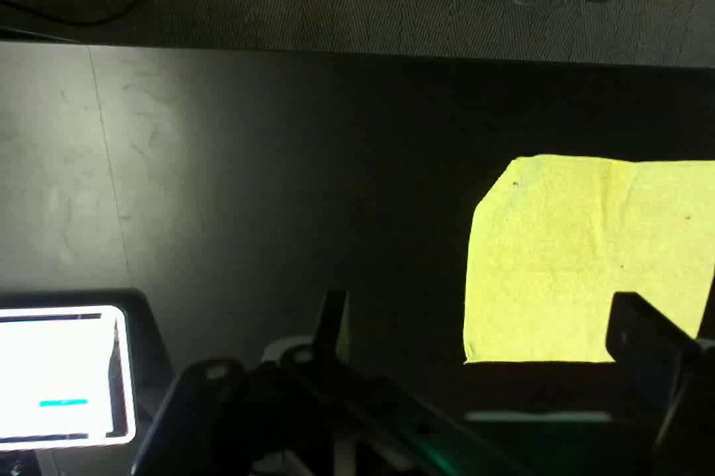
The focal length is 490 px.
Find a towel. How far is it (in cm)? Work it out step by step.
Location: (596, 227)
Endpoints: (468, 257), (714, 265)
Span in pixels = sqrt((714 - 468)**2 + (265 - 257)**2) = 246 px
Actual span ~ 34.7 cm
Distance = focal length * actual span / span in pixels = 490 * 34.7 / 246 = 69.1 cm
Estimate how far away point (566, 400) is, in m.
0.759
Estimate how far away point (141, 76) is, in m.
0.560
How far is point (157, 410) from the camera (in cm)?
73.6
